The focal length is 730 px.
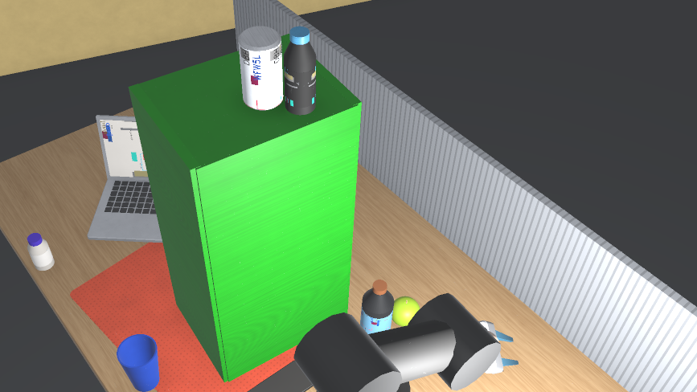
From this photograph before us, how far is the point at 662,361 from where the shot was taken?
4.668ft

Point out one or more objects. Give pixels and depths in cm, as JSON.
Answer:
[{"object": "can", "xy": [261, 67], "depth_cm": 111.4}, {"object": "bottle", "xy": [300, 73], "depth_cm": 111.6}]

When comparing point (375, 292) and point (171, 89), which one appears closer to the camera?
point (171, 89)

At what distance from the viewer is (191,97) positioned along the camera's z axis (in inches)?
47.05

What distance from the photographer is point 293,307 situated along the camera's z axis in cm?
148.1

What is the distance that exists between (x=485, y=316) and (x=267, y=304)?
1.760ft

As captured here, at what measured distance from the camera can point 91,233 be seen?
177.1 cm

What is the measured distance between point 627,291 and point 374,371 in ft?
2.31

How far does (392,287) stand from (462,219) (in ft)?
0.77

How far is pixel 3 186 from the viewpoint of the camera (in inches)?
74.25

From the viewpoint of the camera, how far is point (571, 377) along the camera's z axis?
1561 millimetres

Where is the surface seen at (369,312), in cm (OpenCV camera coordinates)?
(4.4, 24.2, 151.3)

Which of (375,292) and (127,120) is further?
(127,120)

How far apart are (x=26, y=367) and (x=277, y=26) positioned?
1492 millimetres

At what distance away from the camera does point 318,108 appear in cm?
118.9

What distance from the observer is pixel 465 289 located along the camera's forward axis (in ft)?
5.62

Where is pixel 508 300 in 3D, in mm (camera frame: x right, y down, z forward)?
(373, 245, 1695)

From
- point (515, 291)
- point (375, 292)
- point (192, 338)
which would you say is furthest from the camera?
point (515, 291)
